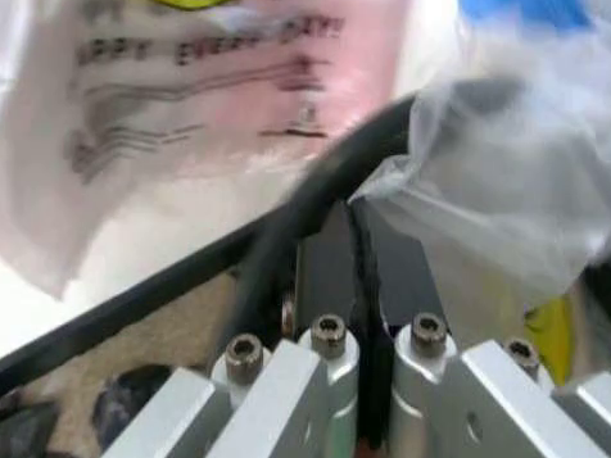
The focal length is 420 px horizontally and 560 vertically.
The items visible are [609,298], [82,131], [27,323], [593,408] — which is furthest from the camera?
[27,323]

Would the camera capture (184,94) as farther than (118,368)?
No

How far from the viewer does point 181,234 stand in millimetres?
481

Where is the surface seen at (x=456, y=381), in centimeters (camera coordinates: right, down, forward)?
(2.9, 2.2, 7.9)

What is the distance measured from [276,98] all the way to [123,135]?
125mm

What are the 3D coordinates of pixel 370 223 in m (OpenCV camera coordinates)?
(0.020, -0.001, 0.127)

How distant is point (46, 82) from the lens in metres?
0.251

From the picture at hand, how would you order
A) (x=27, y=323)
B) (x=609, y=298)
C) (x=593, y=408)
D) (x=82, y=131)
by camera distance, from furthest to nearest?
(x=27, y=323) → (x=82, y=131) → (x=609, y=298) → (x=593, y=408)

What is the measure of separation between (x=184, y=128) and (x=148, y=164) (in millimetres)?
43

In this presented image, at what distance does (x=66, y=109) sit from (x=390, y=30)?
252 mm

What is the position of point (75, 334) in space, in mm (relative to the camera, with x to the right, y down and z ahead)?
(-258, 88, 473)

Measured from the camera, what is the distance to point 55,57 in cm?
25.5

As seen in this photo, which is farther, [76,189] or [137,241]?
[137,241]

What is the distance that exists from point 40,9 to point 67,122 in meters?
0.068

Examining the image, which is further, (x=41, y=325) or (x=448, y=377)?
(x=41, y=325)

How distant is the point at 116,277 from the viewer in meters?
0.460

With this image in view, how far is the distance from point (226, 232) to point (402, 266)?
0.437 metres

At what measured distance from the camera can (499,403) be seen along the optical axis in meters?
0.069

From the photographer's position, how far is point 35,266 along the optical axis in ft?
0.983

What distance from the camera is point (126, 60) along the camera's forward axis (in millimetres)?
294

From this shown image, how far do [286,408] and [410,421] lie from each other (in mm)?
34

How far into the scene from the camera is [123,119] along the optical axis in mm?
321

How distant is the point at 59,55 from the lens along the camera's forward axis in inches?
10.21
